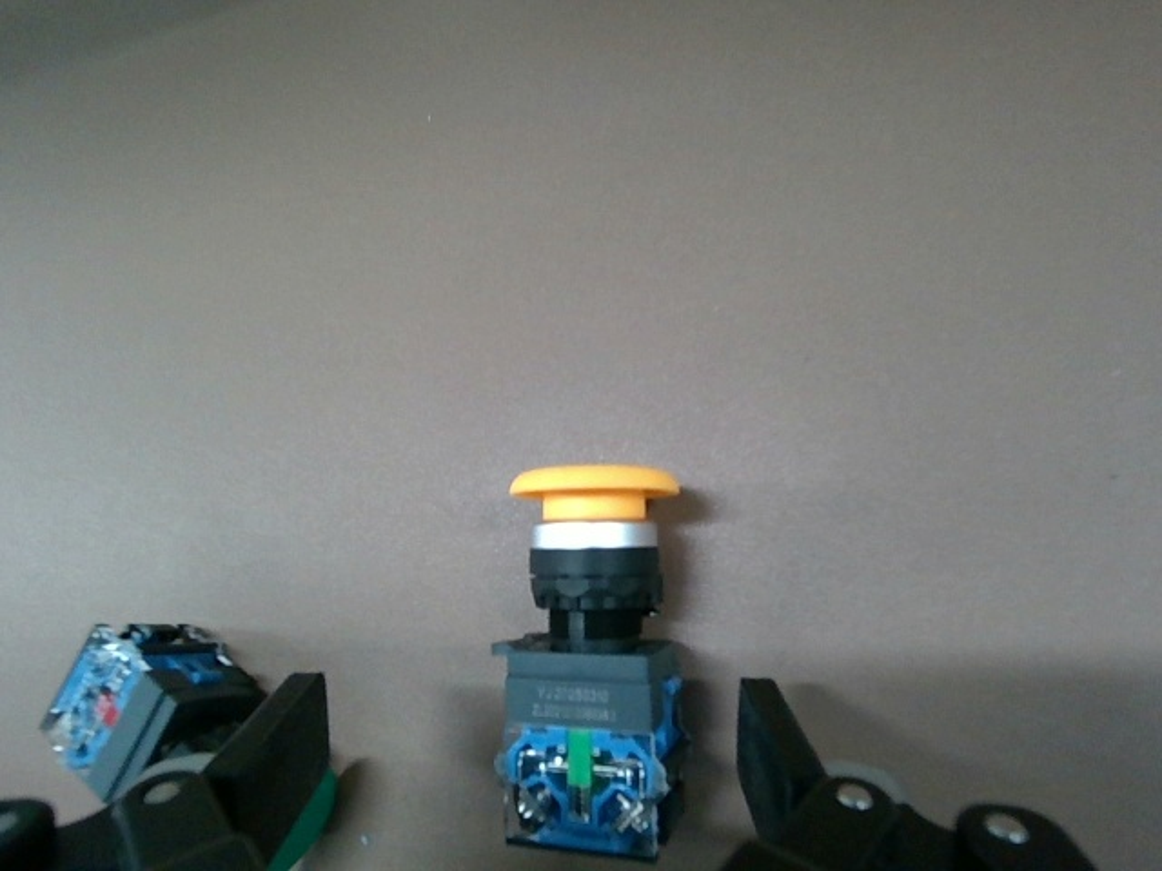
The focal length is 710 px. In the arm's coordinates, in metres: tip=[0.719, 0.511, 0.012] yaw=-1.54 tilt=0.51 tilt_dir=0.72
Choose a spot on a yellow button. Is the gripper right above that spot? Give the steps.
Yellow button: at (590, 699)
Going straight down, the gripper lands at: (539, 693)
Gap right in the picture: about 0.018 m
Gap up in the picture: about 0.000 m
Picture right, in the arm's axes = (cos(yaw), sin(yaw)) = (cos(-1.54), sin(-1.54)) = (0.031, -1.000)
Picture up, in the arm's axes = (-sin(yaw), cos(yaw)) = (1.000, 0.031)
Move = gap right * picture right + gap up * picture up = 0.018 * (0.031, -1.000) + 0.000 * (1.000, 0.031) = (0.001, -0.018) m
New position = tip + move = (0.719, 0.511) + (0.001, -0.018) = (0.720, 0.493) m
Distance to move = sqrt(0.001^2 + (-0.018)^2) = 0.018 m
Lined up (within 0.02 m)? 0.018 < 0.02, so yes
